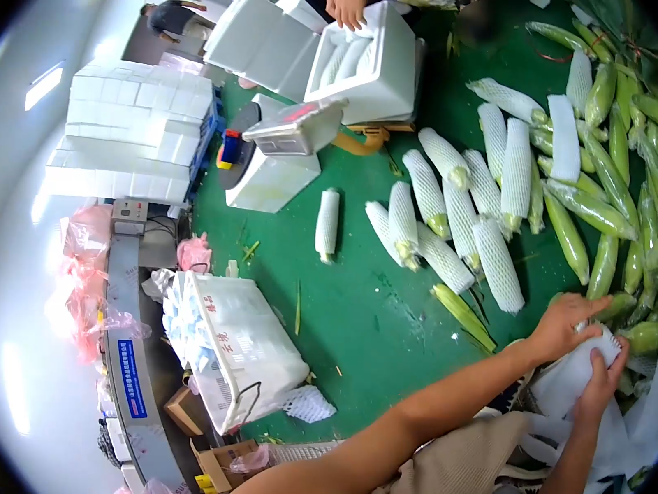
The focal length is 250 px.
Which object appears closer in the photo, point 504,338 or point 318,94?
point 504,338

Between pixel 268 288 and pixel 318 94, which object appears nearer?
pixel 318 94

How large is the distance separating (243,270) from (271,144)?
98.4 centimetres

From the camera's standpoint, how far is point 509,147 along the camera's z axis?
1.354ft

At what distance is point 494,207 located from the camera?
469 mm

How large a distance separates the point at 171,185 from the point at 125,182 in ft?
1.59

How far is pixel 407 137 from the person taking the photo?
0.69m

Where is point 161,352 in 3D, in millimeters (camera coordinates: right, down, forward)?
(-1292, 802, 1504)

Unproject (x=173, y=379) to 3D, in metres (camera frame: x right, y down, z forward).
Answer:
(-1.167, 0.987, 1.433)

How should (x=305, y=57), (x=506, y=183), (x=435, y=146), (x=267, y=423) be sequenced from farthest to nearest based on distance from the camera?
(x=267, y=423), (x=305, y=57), (x=435, y=146), (x=506, y=183)

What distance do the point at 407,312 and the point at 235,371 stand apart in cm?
56.9

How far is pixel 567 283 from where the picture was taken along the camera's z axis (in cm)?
37.3

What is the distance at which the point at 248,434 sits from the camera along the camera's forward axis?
1313 millimetres

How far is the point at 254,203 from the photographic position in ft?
3.33

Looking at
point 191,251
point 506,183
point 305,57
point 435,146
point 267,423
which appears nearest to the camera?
point 506,183

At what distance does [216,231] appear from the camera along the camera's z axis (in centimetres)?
179.8

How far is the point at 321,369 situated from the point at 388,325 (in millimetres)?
359

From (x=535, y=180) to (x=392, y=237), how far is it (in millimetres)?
384

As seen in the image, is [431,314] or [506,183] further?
[431,314]

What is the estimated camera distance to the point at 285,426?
1.03m

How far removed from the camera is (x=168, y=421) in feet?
3.93

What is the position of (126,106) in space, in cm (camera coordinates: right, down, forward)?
(-183.2, -125.5, 144.9)

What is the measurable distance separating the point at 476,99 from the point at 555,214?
40.5 cm
